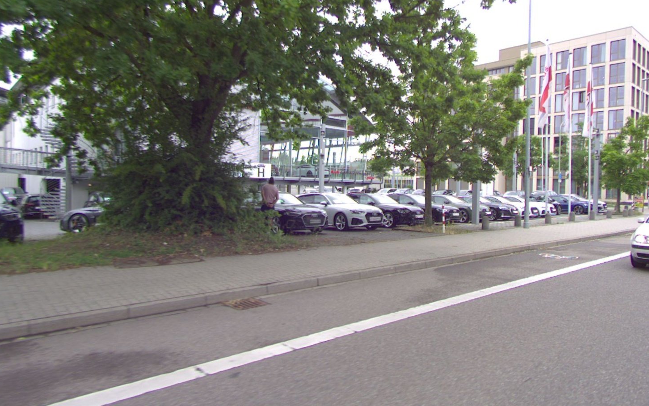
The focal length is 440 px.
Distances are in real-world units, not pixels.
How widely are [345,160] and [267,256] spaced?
1181 inches

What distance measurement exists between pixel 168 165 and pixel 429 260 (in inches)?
231

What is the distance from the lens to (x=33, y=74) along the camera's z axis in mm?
9122

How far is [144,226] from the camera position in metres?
9.66

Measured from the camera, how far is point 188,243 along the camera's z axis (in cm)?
904

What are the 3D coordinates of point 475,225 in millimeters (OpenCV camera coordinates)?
(6269, 889, 18521)

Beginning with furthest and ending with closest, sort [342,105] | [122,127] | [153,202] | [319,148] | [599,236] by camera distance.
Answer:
1. [319,148]
2. [599,236]
3. [122,127]
4. [153,202]
5. [342,105]

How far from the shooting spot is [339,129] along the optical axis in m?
42.5

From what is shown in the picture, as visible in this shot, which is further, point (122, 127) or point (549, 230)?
point (549, 230)

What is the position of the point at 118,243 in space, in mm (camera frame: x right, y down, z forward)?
(-4012, 769, 8610)

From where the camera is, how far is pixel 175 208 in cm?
971

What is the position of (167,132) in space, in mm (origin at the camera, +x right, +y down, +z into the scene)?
(-3822, -1663, 10719)

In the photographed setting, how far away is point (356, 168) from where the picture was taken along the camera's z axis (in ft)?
123

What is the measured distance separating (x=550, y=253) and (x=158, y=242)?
9.59 metres

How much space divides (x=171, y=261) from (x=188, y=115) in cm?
373

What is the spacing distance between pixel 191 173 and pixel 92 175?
372cm

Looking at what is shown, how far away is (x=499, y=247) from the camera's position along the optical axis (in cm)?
1169

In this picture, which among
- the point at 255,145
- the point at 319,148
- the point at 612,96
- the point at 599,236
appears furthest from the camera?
the point at 612,96

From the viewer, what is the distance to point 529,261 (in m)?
10.2

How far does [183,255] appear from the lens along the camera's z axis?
845 centimetres

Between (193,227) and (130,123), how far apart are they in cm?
309

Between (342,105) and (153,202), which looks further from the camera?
(153,202)
